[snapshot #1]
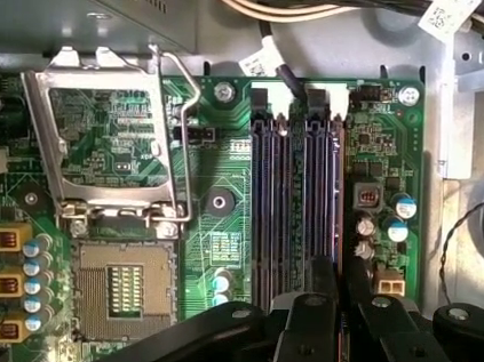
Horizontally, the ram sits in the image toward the right.
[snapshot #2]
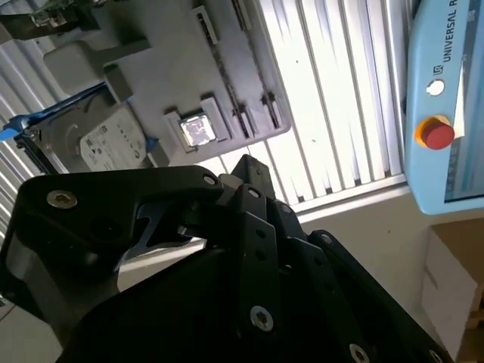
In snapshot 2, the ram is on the left.
